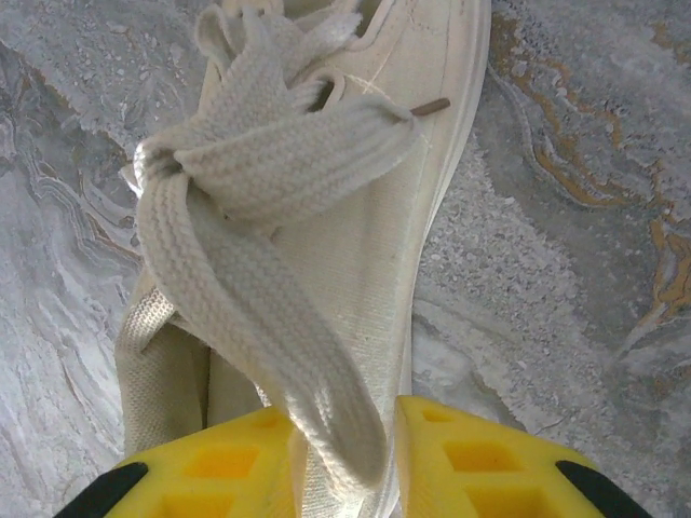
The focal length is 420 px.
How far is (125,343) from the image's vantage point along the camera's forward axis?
10.0 cm

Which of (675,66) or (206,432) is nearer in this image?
(206,432)

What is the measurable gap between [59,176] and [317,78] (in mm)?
173

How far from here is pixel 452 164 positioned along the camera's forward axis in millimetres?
157

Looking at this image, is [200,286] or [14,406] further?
[14,406]

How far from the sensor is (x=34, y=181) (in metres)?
0.233

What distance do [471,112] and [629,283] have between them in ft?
0.264

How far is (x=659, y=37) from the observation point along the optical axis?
0.139 m

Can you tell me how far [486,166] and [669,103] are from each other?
0.060 m

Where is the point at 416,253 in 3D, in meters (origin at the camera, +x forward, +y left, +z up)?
(0.156, -0.026, 0.002)

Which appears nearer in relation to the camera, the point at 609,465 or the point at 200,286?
the point at 200,286

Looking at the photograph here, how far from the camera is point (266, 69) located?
0.319 feet

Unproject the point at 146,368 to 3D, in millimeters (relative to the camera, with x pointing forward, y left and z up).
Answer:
(102, 49, -27)

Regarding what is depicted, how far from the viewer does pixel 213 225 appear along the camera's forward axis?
0.255ft

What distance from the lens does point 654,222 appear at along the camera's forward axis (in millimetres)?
137

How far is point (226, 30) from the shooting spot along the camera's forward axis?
0.116 meters

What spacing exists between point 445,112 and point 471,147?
0.63 inches

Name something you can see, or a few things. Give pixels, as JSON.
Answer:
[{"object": "flat lace", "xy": [249, 292]}]
